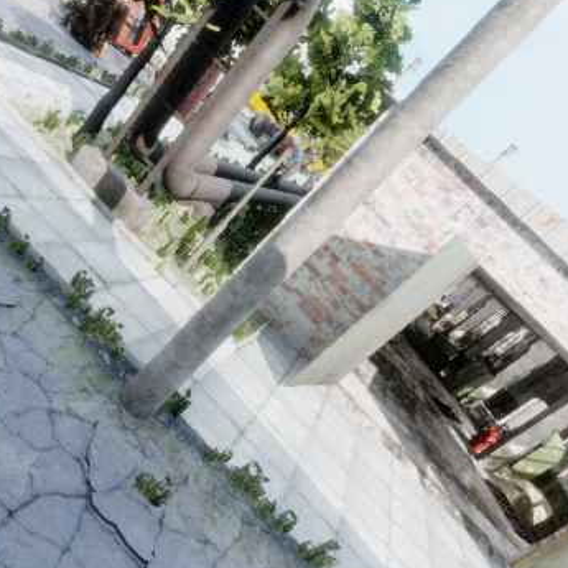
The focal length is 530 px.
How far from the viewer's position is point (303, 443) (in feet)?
29.4

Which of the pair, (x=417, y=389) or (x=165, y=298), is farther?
(x=417, y=389)

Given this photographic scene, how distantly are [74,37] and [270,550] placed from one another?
21.1 metres

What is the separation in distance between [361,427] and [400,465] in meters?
1.23

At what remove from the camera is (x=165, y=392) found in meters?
5.84

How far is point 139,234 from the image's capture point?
1045 centimetres

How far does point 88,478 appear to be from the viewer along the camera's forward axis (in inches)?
180

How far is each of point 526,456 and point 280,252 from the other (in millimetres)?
18468

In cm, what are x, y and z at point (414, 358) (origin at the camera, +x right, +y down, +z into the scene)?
(527, 327, 2329)

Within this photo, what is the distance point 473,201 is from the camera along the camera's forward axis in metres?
11.5

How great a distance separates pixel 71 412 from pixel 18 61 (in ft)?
37.6

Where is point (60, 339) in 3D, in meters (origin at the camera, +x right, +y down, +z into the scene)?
(-2.69, 0.67, 5.92)

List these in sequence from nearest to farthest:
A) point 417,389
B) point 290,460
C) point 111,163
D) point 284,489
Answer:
point 284,489 < point 290,460 < point 111,163 < point 417,389

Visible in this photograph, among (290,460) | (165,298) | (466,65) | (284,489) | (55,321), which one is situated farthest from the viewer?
(165,298)

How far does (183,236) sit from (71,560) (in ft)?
28.8

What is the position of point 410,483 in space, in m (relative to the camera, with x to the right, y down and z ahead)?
(2.65, 4.34, 11.56)

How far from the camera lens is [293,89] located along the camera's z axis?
81.3 feet

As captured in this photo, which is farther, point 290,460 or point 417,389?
point 417,389

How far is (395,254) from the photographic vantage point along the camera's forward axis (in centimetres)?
1190

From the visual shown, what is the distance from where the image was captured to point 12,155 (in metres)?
8.74

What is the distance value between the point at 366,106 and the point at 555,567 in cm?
1741

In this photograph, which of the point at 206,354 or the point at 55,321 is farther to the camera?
the point at 55,321

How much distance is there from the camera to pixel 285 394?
9990 millimetres
